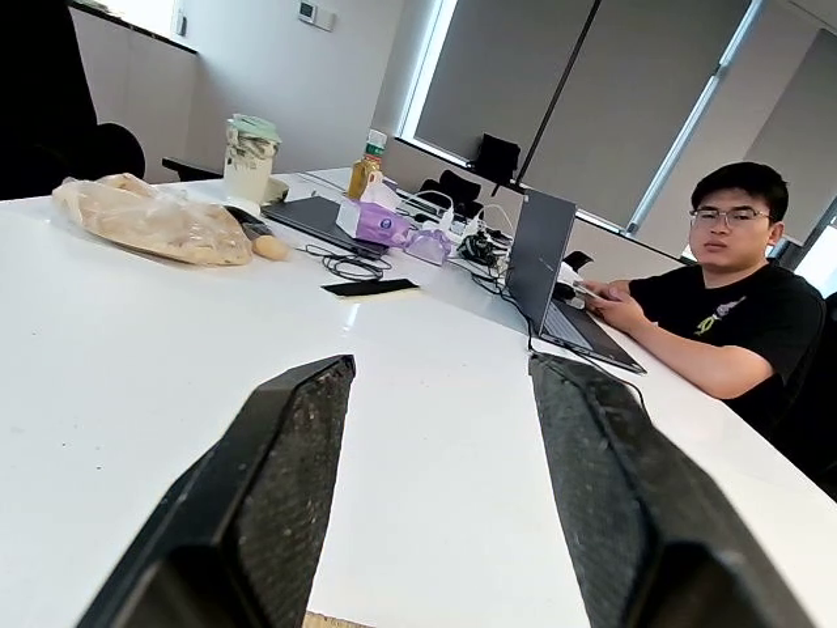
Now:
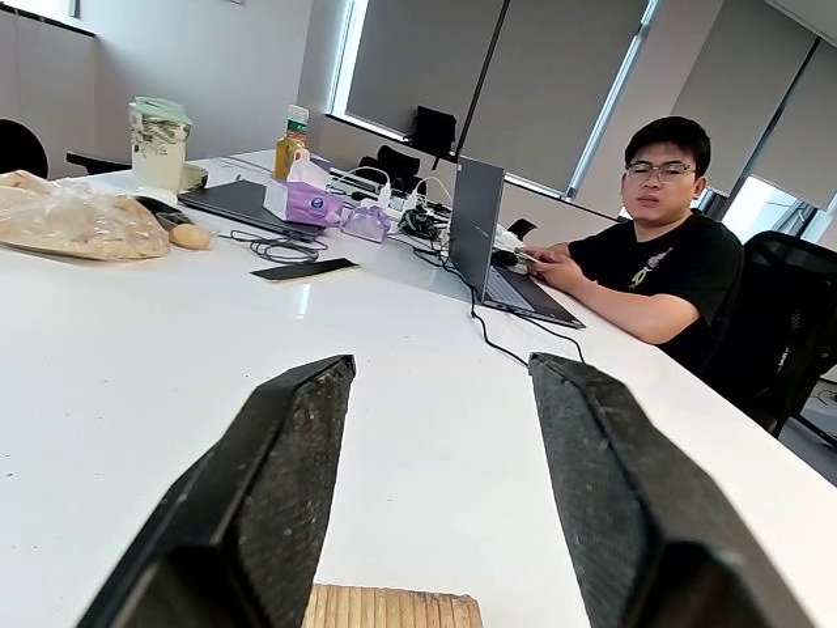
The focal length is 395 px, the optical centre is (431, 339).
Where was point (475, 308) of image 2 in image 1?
[532, 341]
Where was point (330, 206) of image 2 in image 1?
[397, 227]
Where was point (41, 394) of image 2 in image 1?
[132, 387]
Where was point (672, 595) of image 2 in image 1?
on the gripper
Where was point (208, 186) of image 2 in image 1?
[287, 200]
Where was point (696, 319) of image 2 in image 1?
[769, 377]
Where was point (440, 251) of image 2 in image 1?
[497, 279]
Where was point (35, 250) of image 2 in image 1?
[136, 249]
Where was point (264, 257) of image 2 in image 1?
[334, 272]
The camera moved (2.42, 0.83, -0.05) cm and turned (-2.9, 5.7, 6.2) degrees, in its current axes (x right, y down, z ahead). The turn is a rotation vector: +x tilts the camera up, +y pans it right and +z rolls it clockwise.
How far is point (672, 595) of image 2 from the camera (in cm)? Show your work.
Same point in image 1: it moves with the camera, so can't triangulate
Depth by eye ≈ 5.3 cm
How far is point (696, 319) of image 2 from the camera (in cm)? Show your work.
Same point in image 1: (769, 377)
Lens distortion: small
Corrected for the turn = (769, 377) rotated by (2.9, -5.7, -6.2) degrees = (707, 323)
Disparity in x = 707 − 696 = 11 px
Pixels from centre = 707 − 431 = 276 px
Depth = (focal length × move right − pixels from centre × move ahead) / disparity = (395 × 2.42 − 276 × (-0.05)) / 11 = (955.9 − (-13.8)) / 11 = 969.7 / 11 = 88.2 cm
